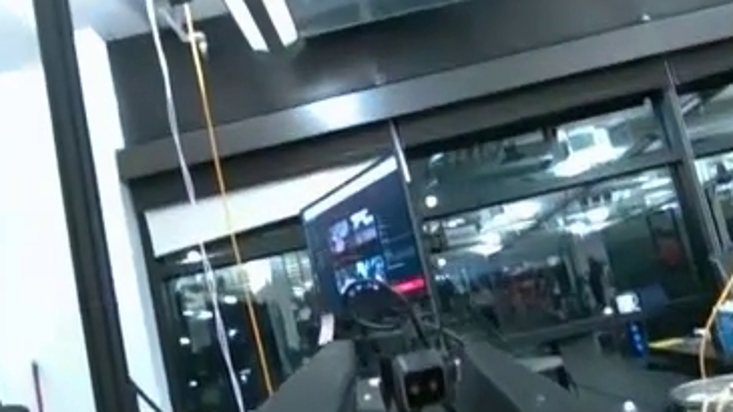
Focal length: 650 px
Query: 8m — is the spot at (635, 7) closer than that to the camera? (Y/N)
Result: Y.
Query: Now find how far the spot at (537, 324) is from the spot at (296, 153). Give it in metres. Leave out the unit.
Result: 1.68
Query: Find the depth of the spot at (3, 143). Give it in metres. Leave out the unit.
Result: 3.45
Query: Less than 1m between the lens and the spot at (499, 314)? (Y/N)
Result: N.
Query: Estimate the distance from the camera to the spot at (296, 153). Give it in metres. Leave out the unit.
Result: 3.78
